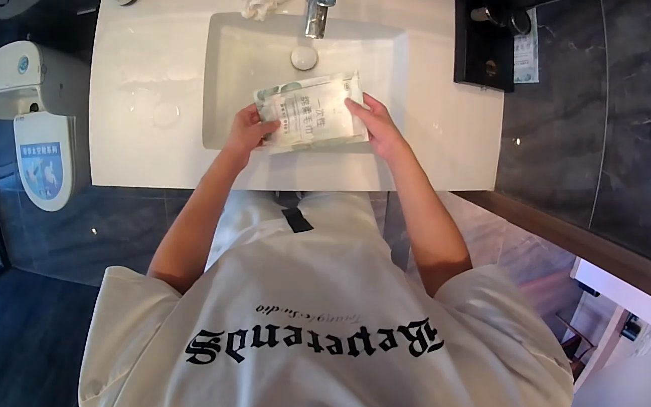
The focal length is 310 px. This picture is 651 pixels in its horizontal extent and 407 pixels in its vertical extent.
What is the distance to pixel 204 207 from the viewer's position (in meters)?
0.474

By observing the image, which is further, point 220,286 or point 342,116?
point 342,116

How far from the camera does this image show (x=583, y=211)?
19.41 inches

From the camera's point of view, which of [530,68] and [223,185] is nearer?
[223,185]

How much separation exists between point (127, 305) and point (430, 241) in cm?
44.4

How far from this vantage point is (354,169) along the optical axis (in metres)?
0.711

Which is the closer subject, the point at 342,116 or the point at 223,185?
the point at 223,185

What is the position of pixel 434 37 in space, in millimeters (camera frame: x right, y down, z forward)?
(276, -414, 658)

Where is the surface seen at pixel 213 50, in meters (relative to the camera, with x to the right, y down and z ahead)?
(-0.262, -0.345, 0.609)

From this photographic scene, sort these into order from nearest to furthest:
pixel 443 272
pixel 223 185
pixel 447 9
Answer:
pixel 443 272 < pixel 223 185 < pixel 447 9

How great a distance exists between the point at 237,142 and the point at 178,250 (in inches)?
8.27

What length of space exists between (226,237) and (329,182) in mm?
266

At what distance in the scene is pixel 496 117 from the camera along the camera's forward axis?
2.474 ft

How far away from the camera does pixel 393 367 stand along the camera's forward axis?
0.787 feet

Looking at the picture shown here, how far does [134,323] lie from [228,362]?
0.130m

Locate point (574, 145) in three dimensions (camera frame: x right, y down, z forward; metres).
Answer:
(0.560, -0.114, 0.517)

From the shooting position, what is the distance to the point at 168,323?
0.288 metres

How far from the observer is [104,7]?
0.493 metres

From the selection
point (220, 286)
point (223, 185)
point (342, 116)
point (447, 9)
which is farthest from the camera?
point (447, 9)

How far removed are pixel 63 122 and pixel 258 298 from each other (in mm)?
1196

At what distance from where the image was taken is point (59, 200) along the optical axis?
0.967 metres

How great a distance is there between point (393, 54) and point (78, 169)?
4.368 ft

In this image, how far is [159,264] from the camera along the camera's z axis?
412 millimetres
